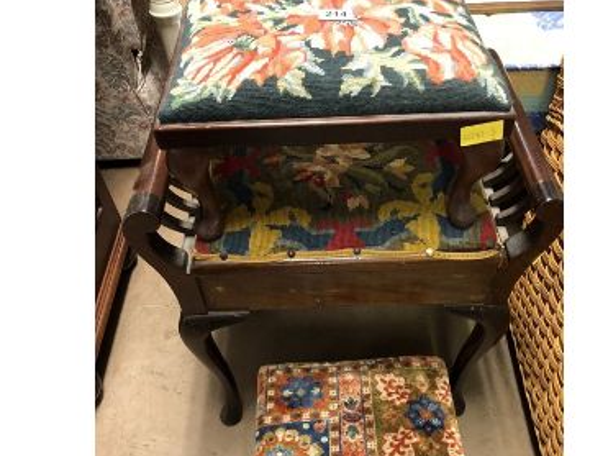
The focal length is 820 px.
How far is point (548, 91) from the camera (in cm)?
148.2
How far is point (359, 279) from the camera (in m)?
1.167
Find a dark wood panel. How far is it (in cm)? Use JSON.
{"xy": [325, 128], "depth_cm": 99.0}
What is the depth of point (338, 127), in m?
0.988
